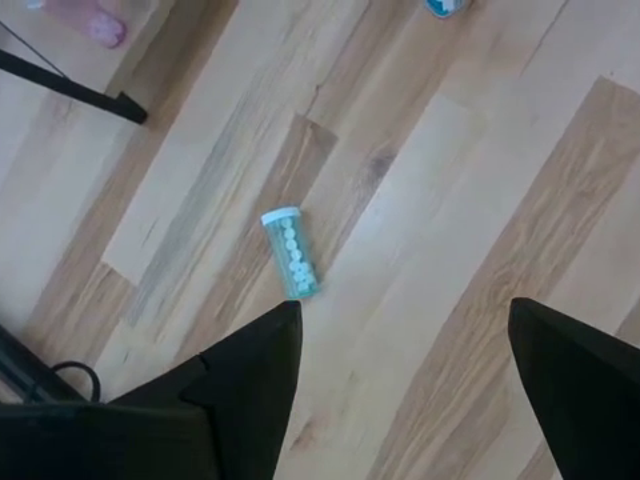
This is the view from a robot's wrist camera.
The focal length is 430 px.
Q: Is the teal bottle on the left or right of the gripper as seen in the photo?
A: left
Q: Estimate how much forward motion is left before the fingertips draw even with the teal bottle.
A: approx. 7.4 in
